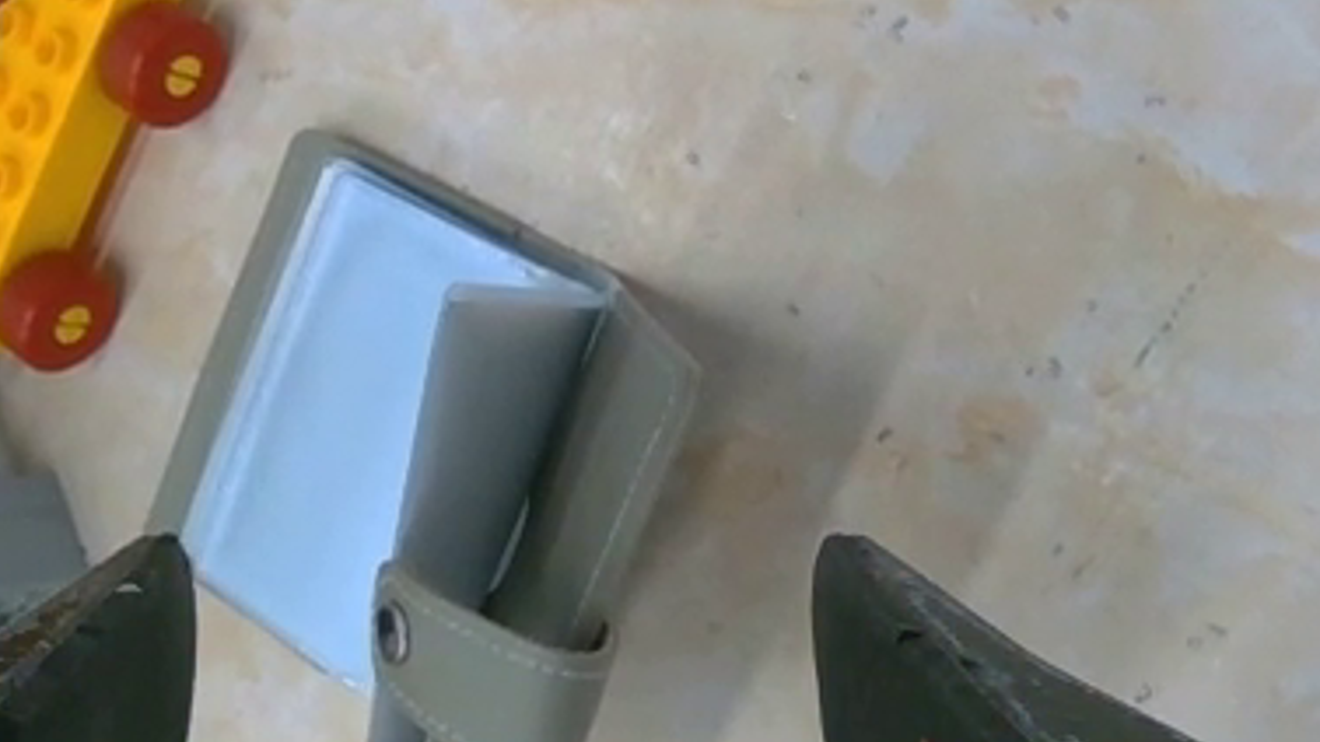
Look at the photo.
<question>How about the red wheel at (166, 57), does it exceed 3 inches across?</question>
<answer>no</answer>
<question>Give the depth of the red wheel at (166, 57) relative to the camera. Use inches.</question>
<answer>about 13.2 inches</answer>
